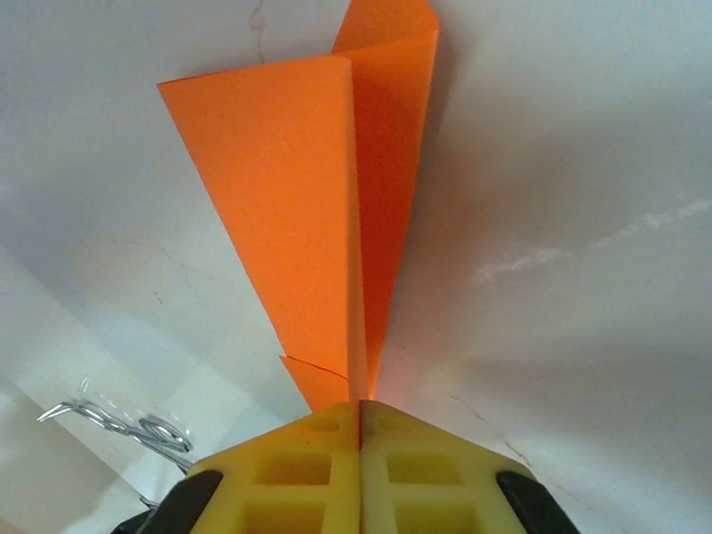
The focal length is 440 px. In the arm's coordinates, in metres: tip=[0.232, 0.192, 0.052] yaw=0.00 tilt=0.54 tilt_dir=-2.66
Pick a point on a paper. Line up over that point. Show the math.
Paper: at (278, 136)
Going straight down, the gripper lands at: (429, 302)
Offset right in the image: about -0.037 m
Offset up in the image: about 0.045 m
Image right, in the arm's axes = (cos(yaw), sin(yaw)) = (cos(0.00), sin(0.00)) = (1.000, 0.000)
Image up, in the arm's axes = (-sin(yaw), cos(yaw)) = (0.000, 1.000)
Move = offset right * image right + offset up * image up = -0.037 * (1.000, 0.000) + 0.045 * (0.000, 1.000) = (-0.037, 0.045) m
Goal = tip + move = (0.232, 0.192) + (-0.037, 0.045) = (0.195, 0.237) m
Distance to move = sqrt((-0.037)^2 + 0.045^2) = 0.058 m
Lined up before the move (within 0.02 m)? 0.058 >= 0.02, so no
